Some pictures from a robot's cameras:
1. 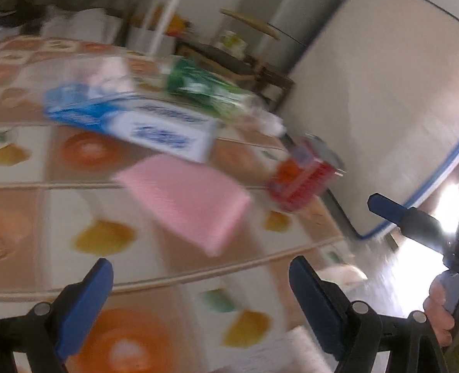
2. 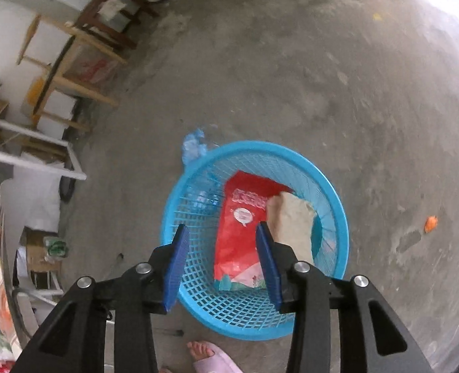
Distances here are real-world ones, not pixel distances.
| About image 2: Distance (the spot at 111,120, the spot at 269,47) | 797 mm |
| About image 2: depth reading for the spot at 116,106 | 845 mm |
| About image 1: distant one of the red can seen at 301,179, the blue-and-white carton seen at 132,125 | the red can |
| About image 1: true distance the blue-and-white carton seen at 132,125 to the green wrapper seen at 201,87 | 195 mm |
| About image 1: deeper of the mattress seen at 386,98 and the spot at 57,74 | the mattress seen at 386,98 |
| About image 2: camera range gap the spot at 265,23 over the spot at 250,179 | 195 mm |
